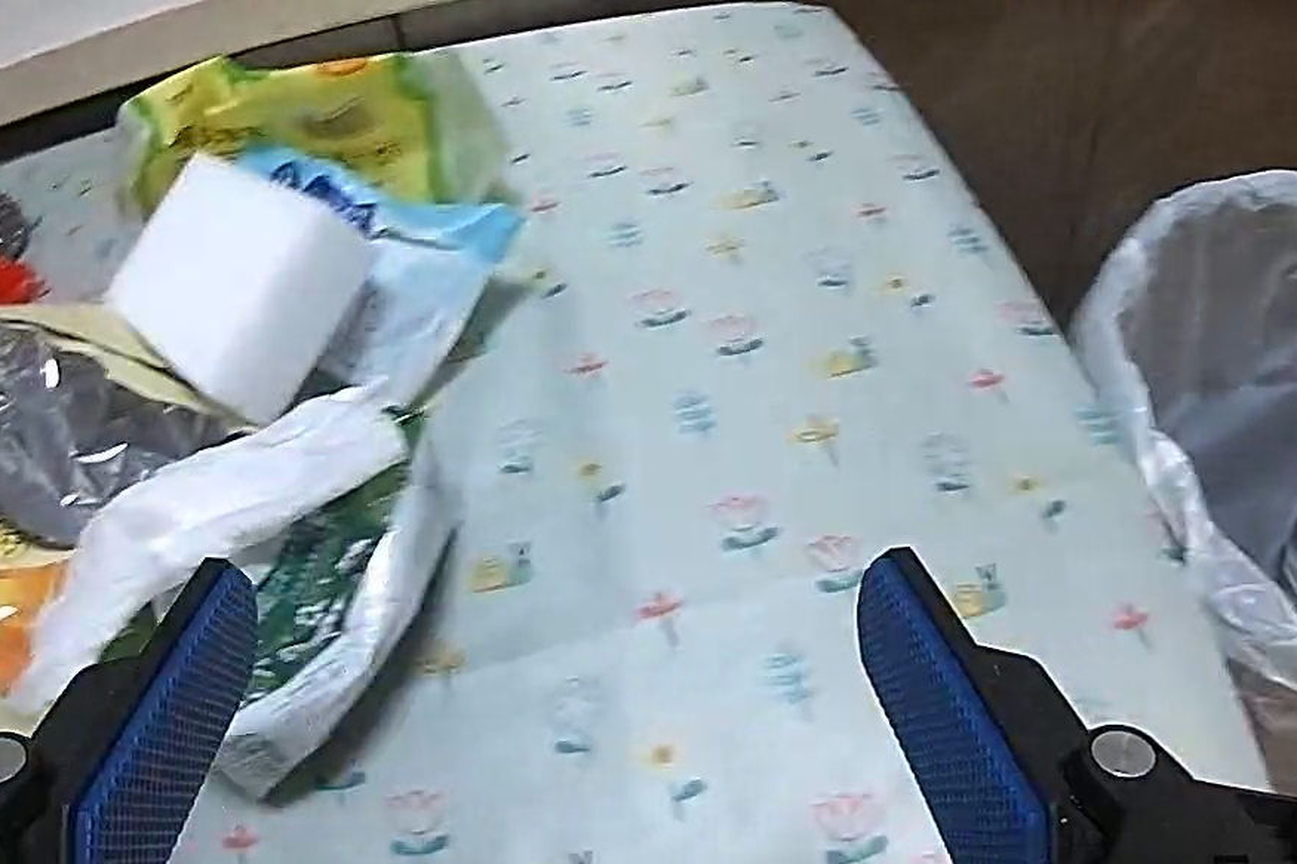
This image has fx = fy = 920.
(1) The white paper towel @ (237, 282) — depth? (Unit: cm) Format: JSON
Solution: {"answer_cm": 27.7}
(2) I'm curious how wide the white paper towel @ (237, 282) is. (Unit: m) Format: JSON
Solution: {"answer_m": 0.068}
